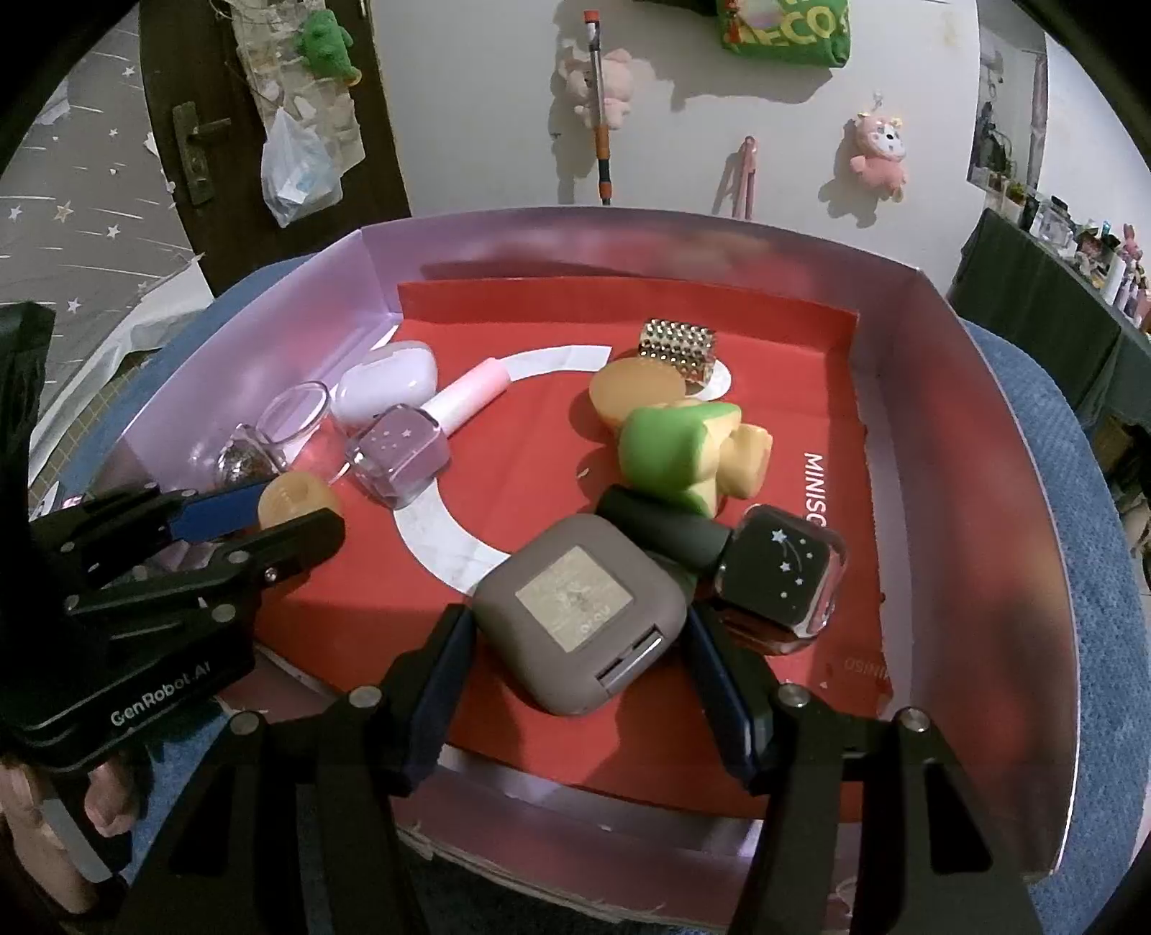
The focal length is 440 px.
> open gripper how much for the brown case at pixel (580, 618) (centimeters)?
Somewhere near 4.7 centimeters.
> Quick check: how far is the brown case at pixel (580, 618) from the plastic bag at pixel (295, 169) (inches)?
Estimated: 43.0 inches.
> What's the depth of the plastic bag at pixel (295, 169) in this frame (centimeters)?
Approximately 60.7 centimeters.
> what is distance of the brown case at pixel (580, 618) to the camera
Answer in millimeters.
Maybe 108 millimeters.
